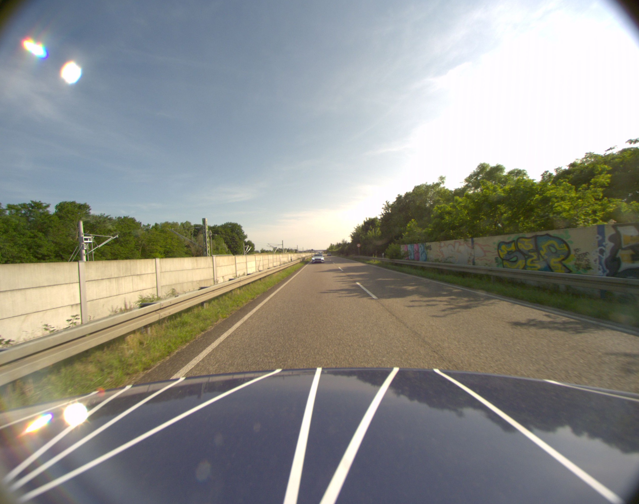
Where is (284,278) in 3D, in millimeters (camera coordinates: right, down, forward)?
(-2197, 1680, 14503)

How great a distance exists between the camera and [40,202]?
41653 mm

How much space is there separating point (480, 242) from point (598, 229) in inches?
211

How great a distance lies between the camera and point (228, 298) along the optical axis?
25.3 feet

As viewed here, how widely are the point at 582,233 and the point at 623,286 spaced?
379cm

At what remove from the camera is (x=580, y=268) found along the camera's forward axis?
7690mm

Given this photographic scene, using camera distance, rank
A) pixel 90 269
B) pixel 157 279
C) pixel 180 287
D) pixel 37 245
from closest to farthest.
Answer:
pixel 90 269
pixel 157 279
pixel 180 287
pixel 37 245

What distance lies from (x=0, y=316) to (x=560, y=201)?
68.1 feet

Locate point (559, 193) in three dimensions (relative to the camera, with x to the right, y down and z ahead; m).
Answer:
(8.67, -2.10, 8.22)

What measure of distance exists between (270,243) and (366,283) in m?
64.7

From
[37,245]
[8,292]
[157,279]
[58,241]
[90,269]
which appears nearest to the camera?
[8,292]

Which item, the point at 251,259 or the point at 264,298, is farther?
the point at 251,259

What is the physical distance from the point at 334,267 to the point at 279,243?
5266 centimetres

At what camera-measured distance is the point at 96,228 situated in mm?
48225

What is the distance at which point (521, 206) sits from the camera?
32.7 feet

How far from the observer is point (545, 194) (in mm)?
10243

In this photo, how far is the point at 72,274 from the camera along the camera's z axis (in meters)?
10.7

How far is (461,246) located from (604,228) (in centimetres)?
723

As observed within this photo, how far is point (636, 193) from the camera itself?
1335 cm

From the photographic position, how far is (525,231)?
1021 cm

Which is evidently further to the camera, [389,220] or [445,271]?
[389,220]

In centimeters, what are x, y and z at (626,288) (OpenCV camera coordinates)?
(650, 77, 479)

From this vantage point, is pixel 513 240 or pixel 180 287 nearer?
pixel 513 240
